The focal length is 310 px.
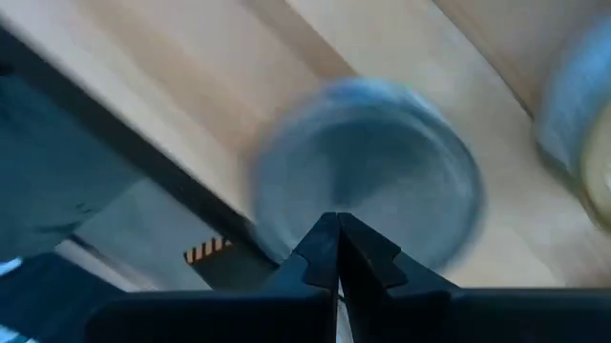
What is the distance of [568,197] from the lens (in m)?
0.13

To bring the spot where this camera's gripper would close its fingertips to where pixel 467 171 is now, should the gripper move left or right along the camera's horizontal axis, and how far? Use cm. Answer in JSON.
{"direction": "right", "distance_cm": 5.2}

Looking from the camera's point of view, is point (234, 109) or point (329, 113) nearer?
point (329, 113)

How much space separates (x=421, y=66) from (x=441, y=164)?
0.125 feet

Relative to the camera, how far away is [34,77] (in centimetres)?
15.0

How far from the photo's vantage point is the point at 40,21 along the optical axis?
0.447 feet

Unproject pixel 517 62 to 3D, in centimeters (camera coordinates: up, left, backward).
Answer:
(4.0, -7.5, -11.1)

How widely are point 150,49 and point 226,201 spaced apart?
0.08m

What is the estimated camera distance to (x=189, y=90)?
0.14m

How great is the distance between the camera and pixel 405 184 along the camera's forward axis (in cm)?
12.1

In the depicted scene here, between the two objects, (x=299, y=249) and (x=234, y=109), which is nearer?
(x=299, y=249)

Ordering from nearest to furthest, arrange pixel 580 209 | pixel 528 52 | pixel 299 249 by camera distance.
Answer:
pixel 299 249, pixel 528 52, pixel 580 209

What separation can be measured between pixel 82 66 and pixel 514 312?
0.592 ft

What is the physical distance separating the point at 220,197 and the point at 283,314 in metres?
0.14

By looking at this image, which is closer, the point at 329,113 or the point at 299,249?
the point at 299,249

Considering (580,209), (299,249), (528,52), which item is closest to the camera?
(299,249)

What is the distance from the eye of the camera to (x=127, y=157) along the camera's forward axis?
163mm

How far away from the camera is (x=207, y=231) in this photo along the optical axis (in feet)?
0.58

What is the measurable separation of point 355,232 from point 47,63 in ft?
0.54

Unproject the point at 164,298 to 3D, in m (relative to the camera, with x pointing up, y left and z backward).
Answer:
(-0.015, 0.017, -0.035)

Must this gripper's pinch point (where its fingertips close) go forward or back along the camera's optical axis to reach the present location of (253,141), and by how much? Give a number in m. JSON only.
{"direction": "forward", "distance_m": 0.036}

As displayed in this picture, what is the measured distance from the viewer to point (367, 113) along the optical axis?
0.12 meters

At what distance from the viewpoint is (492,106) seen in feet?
0.39

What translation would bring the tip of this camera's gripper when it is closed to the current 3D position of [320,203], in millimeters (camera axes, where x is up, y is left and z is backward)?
(5, 6, -18)

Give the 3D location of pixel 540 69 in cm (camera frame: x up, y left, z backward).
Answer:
(3.7, -8.3, -11.1)

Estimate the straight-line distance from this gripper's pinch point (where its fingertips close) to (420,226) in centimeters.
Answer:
3.8

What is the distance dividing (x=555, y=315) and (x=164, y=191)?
17.2 centimetres
